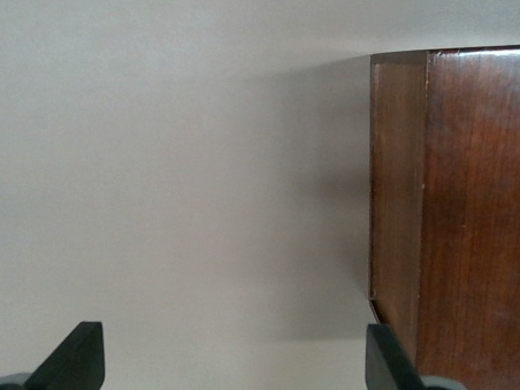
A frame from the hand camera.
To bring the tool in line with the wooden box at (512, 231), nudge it right.
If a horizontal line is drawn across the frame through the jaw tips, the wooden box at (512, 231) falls above it.
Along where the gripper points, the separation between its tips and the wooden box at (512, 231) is 23 centimeters.
